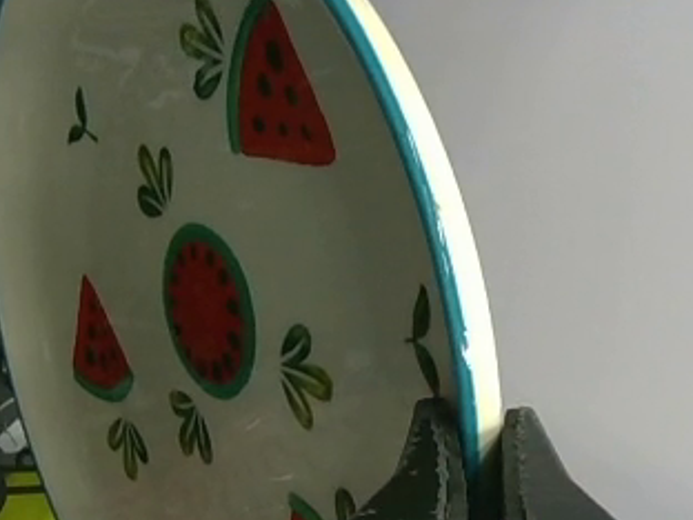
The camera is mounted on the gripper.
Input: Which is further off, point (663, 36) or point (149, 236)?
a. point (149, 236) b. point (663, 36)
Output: b
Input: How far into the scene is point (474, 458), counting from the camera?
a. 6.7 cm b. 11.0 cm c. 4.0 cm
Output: b
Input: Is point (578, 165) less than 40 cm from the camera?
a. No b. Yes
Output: a
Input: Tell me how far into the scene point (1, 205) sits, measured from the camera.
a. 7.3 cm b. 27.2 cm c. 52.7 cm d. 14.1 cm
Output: b
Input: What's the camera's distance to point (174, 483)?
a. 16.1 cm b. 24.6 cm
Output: b
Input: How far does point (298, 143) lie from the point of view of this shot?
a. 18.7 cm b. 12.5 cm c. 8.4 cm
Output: a
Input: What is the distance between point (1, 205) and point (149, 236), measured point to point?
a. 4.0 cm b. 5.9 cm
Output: b
